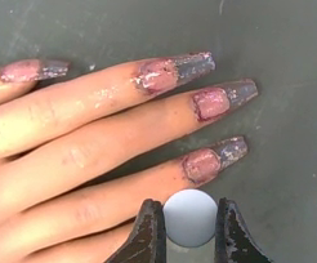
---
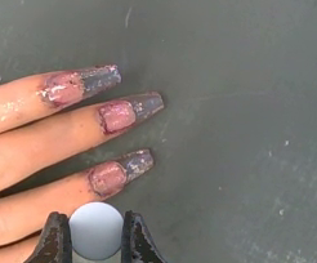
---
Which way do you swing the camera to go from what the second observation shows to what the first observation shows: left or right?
left
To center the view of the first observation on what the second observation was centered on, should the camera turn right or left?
right
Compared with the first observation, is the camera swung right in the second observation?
yes
